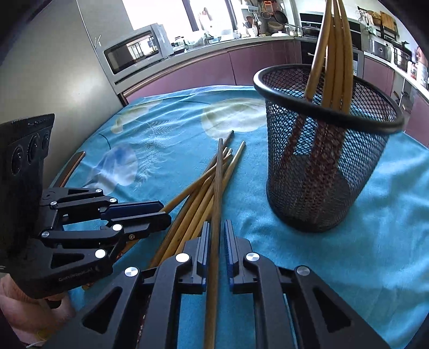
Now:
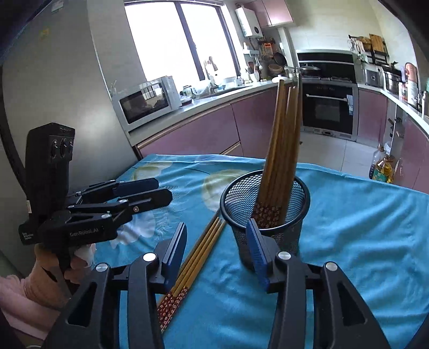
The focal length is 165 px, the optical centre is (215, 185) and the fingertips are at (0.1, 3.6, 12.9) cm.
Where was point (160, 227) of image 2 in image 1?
[144, 169]
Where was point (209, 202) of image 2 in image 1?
[212, 132]
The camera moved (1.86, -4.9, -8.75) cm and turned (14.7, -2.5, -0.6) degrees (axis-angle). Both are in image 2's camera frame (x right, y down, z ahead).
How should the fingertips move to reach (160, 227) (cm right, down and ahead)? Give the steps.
In image 1: (144, 169)
Lens distortion: too large to triangulate
Estimated depth: about 30.1 cm
Right of the camera: about -10.6 cm
Down from the camera: about 8.0 cm
Offset = (right, down, depth) - fingertips = (-10.6, 8.0, 30.1) - (0.1, 3.6, 12.9) = (-10.7, 4.4, 17.2) cm
Between the fingers? no
